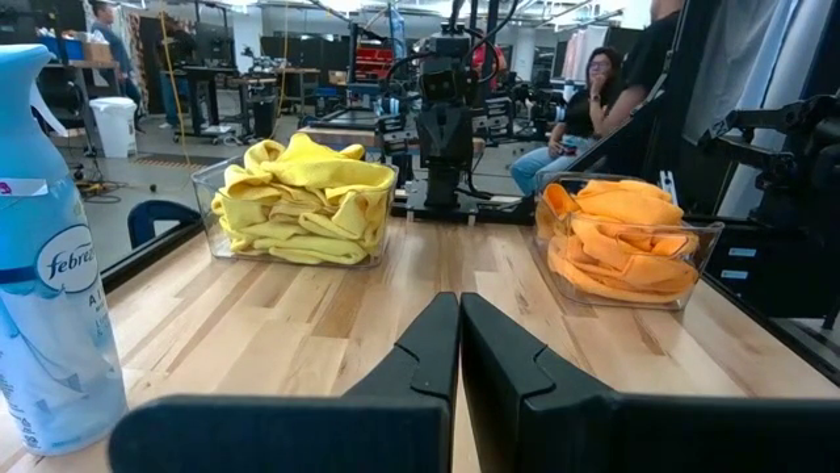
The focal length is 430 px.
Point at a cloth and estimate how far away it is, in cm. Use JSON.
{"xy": [622, 250], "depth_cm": 48.1}
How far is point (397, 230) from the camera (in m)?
0.701
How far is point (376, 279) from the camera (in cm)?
53.2
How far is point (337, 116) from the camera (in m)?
2.282
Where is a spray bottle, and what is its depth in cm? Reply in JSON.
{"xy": [62, 389], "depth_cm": 25.8}
